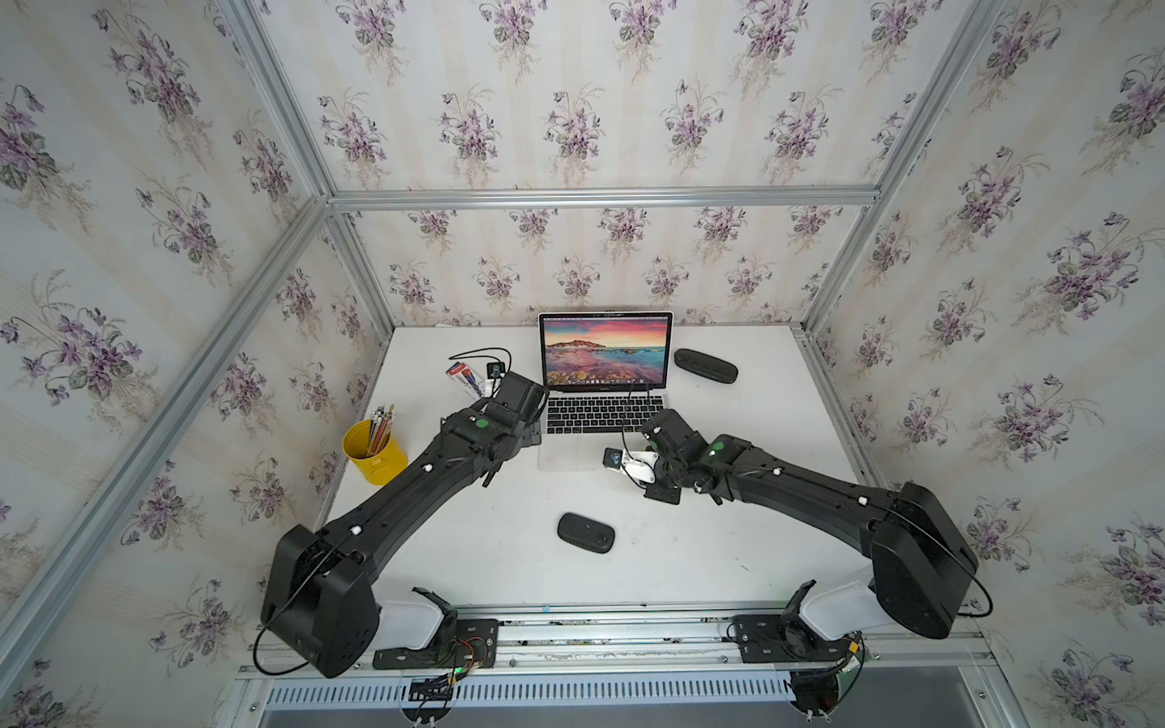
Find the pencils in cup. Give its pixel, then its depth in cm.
(383, 416), 83.7 cm
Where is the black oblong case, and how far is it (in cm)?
(713, 367), 110.3 cm
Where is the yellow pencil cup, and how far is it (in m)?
(354, 439), 0.894 m
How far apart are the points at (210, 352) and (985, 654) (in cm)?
133.2
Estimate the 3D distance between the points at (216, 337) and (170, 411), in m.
0.133
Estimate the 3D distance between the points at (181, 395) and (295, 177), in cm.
49.9
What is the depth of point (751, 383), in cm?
110.7
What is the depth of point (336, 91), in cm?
81.9
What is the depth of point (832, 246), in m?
1.081
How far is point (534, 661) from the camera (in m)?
0.737
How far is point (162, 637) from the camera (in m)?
0.603
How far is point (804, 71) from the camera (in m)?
0.822
